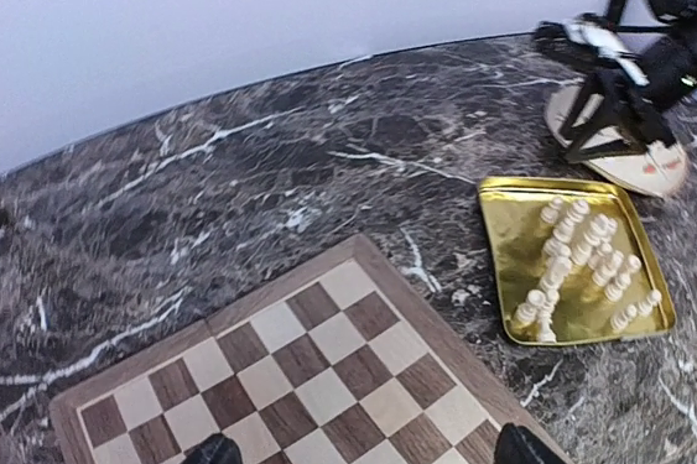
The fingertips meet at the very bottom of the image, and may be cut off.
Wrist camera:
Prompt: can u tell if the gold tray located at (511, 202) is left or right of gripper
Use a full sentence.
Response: With respect to the fingers, the gold tray is located on the right.

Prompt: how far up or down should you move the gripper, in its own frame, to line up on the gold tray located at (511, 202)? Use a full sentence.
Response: The up/down move of the end effector in its own frame that lines it up with the gold tray located at (511, 202) is 0.050m down.

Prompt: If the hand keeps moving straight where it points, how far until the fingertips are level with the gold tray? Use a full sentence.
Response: In the pointing direction, the distance still to close between the jaws and the gold tray is 0.312m.

